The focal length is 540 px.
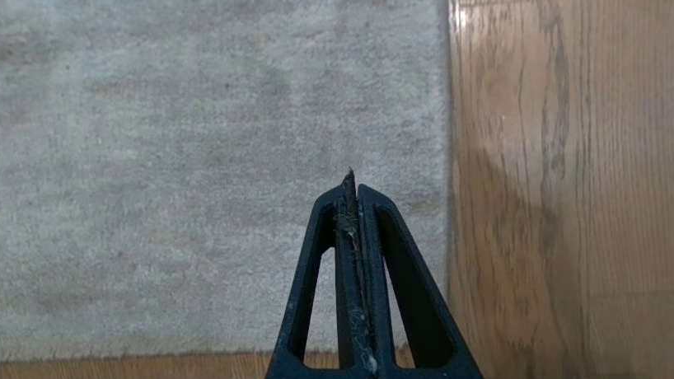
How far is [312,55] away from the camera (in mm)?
542

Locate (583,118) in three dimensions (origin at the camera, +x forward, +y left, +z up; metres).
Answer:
(0.562, -0.248, 0.071)

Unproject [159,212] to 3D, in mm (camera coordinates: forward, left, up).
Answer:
(545, 185, -24)

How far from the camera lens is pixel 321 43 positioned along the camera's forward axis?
54.2cm

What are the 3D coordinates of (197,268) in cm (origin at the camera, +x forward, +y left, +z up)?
(54.8, 14.7, -8.3)

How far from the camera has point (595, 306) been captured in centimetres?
57.2

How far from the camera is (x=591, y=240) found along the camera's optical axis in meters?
0.57

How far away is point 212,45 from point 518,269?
389mm

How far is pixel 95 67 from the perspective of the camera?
21.10 inches

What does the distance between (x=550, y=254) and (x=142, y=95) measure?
45.2 cm

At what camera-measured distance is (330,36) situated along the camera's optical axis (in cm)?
54.2

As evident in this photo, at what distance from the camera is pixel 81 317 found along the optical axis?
54.8cm

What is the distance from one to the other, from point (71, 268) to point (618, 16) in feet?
2.02

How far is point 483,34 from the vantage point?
1.821ft

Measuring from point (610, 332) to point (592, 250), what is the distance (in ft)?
0.30

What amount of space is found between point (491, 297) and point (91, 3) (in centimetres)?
50.7

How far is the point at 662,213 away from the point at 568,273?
11.3 cm

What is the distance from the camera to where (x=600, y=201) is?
1.859 feet
